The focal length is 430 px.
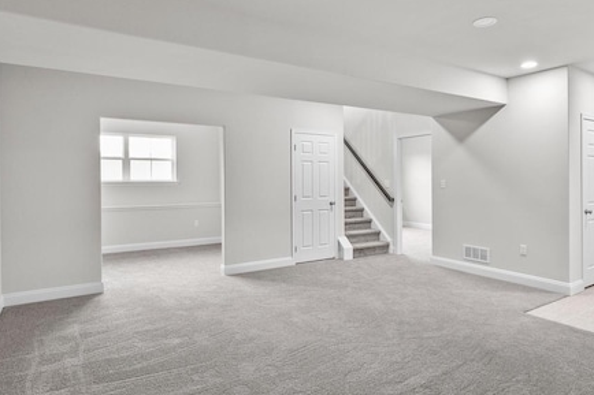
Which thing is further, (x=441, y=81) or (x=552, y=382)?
(x=441, y=81)

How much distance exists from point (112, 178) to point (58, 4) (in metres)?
5.73

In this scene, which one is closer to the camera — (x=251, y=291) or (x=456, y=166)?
(x=251, y=291)

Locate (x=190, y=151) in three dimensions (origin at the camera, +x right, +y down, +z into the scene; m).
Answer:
(-2.14, -0.96, 8.69)

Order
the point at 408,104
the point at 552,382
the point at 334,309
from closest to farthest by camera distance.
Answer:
the point at 552,382 → the point at 334,309 → the point at 408,104

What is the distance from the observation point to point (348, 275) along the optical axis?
5859 millimetres

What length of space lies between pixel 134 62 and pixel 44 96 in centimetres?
194

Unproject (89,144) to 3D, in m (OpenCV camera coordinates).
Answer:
(-2.40, -0.63, 5.01)

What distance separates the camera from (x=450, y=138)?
6096 mm

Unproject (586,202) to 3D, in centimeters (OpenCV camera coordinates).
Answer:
(342, 6, 498)

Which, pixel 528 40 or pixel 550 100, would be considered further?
pixel 550 100

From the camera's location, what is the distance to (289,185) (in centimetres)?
647

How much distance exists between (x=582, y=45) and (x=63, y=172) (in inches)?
219

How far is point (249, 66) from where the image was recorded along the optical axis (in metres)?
3.61

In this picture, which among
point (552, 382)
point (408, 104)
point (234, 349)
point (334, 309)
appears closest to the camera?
point (552, 382)

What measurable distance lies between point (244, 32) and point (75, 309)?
3273 mm

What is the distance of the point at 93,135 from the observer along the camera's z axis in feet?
16.5

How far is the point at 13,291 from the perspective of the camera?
4.67m

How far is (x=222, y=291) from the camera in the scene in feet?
16.8

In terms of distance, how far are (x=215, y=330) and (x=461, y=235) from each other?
12.3 feet

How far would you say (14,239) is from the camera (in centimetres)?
466

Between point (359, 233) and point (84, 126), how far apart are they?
183 inches

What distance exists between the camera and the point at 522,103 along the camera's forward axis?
515 centimetres
